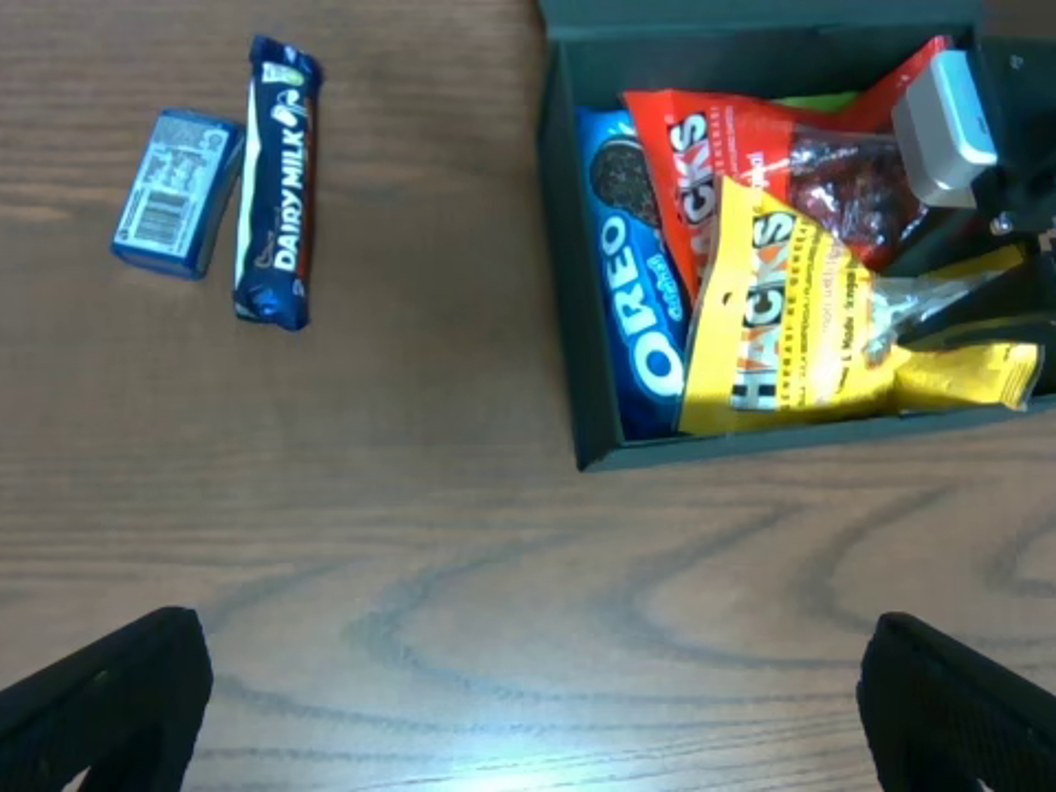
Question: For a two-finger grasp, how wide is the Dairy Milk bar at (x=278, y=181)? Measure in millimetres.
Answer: 34 millimetres

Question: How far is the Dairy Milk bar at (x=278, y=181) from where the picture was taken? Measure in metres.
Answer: 0.339 metres

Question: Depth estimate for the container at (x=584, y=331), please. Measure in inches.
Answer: 12.2 inches

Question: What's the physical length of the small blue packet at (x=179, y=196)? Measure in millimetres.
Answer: 81 millimetres

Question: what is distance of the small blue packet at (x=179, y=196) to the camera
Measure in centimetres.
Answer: 33.6 centimetres

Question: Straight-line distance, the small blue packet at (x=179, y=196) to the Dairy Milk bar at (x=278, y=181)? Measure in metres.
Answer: 0.047 metres

